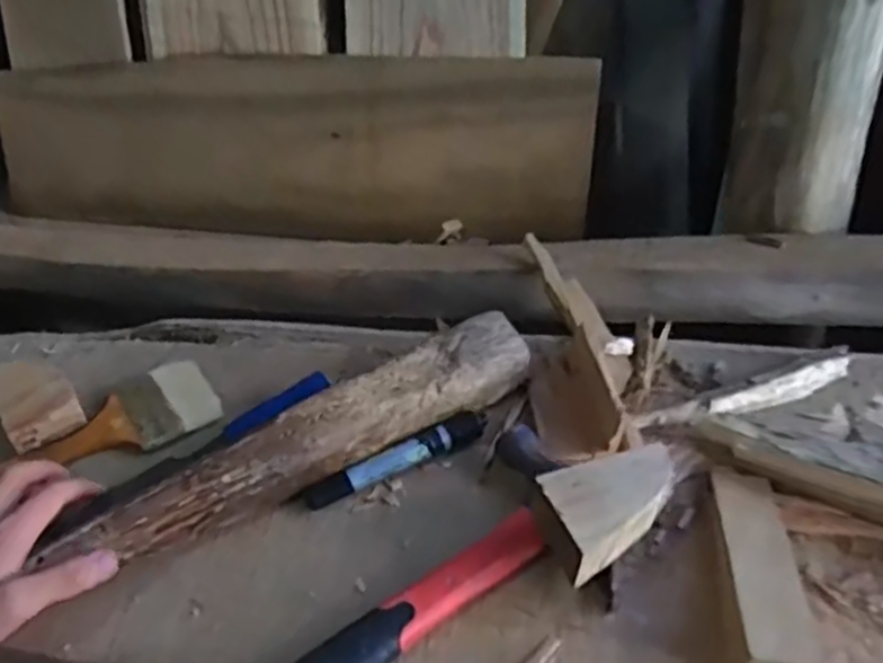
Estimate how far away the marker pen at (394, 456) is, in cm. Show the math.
Opposite edges: (306, 506), (484, 419)
Physical span parallel to the image plane ~ 13.8 cm
Span in pixels = sqrt((484 - 306)**2 + (506 - 419)**2) = 198 px
Focal length ~ 810 px
Distance from the camera = focal length * physical span / span in pixels = 810 * 13.8 / 198 = 56.5 cm
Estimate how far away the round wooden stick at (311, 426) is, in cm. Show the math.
Opposite edges: (30, 567), (520, 335)
Physical span parallel to the image plane ~ 37.2 cm
Span in pixels = sqrt((520 - 30)**2 + (567 - 335)**2) = 542 px
Distance from the camera = focal length * physical span / span in pixels = 810 * 37.2 / 542 = 55.6 cm
